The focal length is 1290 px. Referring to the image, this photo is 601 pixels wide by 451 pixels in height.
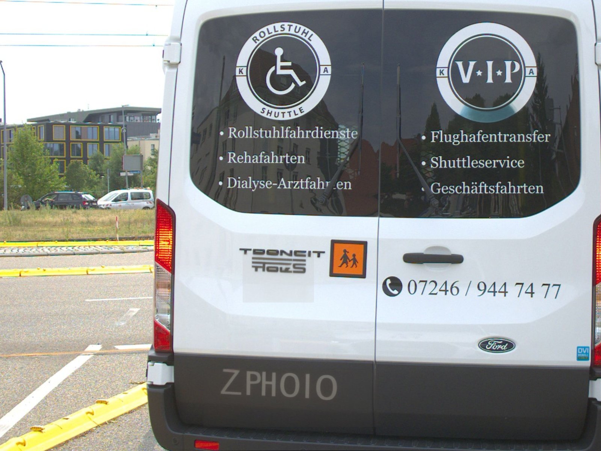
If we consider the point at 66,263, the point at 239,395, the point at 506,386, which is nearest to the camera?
the point at 506,386

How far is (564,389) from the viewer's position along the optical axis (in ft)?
16.3

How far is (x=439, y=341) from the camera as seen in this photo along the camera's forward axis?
16.4ft

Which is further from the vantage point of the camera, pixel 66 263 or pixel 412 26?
pixel 66 263

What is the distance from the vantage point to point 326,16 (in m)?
5.19

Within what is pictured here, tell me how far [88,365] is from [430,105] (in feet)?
21.1

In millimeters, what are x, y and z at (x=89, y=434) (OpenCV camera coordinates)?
(-1266, 1241, 7727)

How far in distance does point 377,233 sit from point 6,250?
66.3 ft

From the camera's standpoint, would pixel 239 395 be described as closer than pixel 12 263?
Yes

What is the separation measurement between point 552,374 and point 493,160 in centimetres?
86

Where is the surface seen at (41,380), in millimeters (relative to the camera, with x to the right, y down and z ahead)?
(-2007, 1197, 10000)

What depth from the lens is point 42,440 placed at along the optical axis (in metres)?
7.22

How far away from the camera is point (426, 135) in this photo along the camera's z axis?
5024 mm

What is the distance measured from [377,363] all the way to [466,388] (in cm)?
36

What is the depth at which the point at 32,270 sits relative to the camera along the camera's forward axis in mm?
19630

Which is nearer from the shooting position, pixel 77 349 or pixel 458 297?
pixel 458 297

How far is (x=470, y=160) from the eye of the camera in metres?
5.06

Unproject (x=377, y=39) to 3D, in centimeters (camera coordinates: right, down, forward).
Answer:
(30, -73, 506)

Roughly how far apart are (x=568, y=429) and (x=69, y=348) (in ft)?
24.8

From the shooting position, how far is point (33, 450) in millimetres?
7119

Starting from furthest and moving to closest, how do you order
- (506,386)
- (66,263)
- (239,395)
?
1. (66,263)
2. (239,395)
3. (506,386)

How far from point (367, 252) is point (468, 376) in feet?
2.03

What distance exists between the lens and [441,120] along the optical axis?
5.08m
